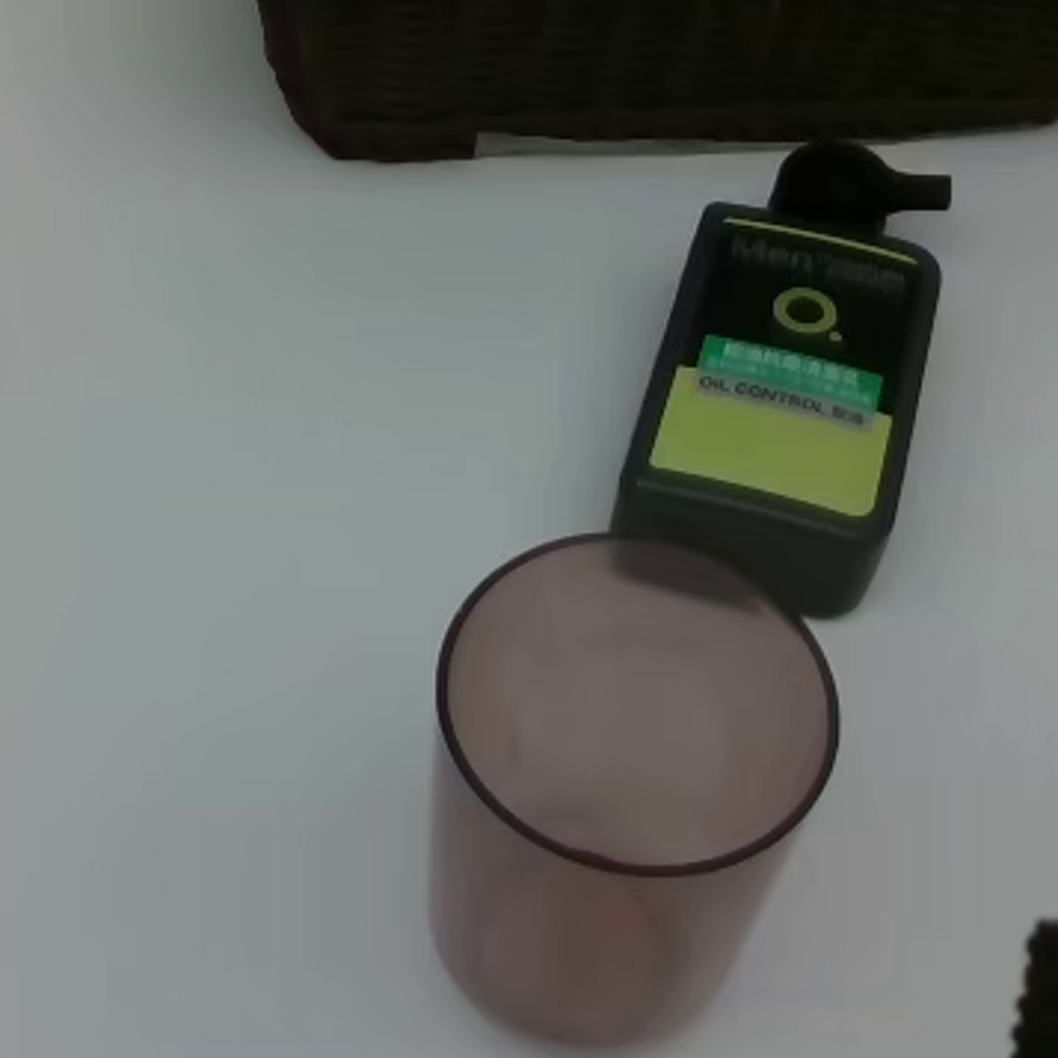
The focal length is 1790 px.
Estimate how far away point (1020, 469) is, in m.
0.473
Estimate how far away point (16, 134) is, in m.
0.540
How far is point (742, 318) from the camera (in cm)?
45.0
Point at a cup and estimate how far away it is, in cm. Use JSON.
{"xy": [638, 709], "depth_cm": 36.1}
